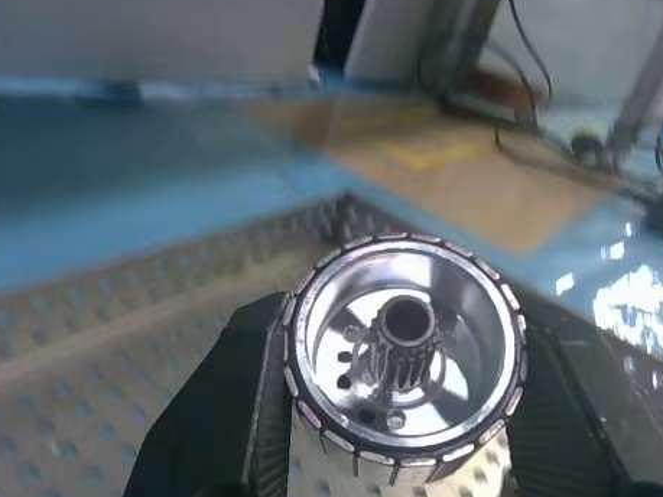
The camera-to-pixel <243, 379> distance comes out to 7.3 centimetres.
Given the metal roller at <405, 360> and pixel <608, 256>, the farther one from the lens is pixel <608, 256>.
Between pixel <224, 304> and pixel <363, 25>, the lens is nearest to pixel <224, 304>.
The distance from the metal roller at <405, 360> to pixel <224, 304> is 22.6 centimetres.
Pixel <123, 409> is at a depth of 22.1 centimetres.
